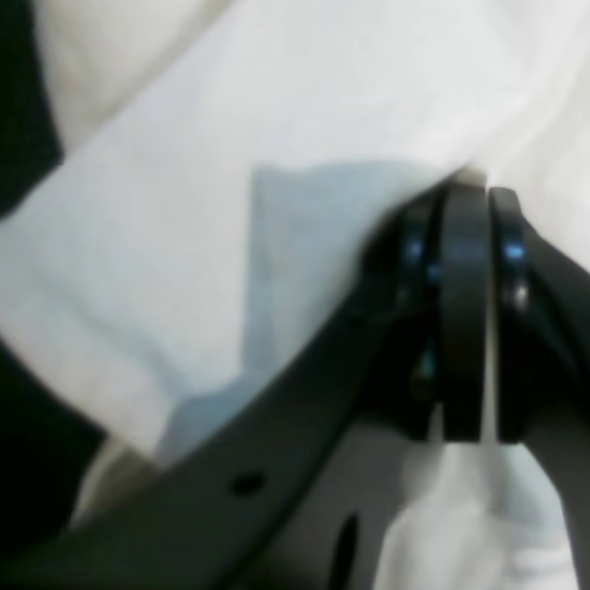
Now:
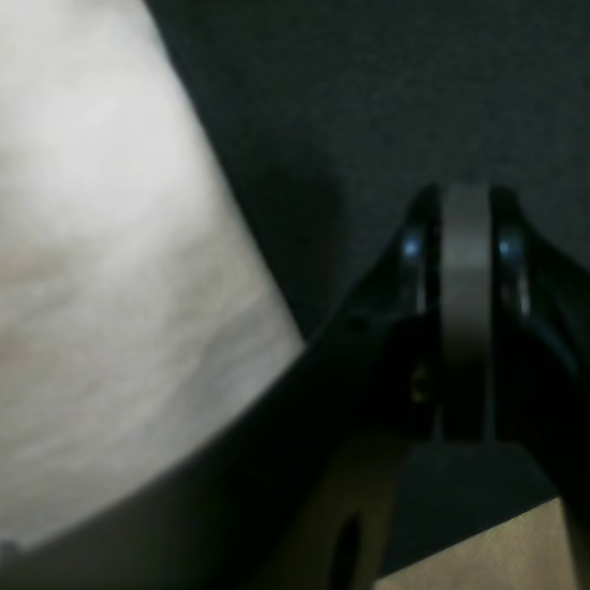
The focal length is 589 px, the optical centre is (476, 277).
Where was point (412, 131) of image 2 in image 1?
out of view
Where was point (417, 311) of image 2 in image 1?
on the gripper
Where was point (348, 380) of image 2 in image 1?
on the gripper
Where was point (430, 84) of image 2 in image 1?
out of view
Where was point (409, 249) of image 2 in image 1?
on the gripper
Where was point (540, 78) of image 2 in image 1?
out of view
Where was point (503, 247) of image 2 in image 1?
on the gripper
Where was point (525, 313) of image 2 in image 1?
on the gripper
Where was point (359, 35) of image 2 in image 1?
out of view
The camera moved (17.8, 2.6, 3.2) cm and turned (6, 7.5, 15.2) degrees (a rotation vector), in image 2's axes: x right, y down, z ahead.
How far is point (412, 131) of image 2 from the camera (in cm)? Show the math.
Match in image 1: out of view, so can't triangulate
Depth by eye ≈ 16.6 cm
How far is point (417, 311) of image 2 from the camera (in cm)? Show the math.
Match in image 1: it moves with the camera, so can't triangulate
Depth by eye ≈ 8.7 cm
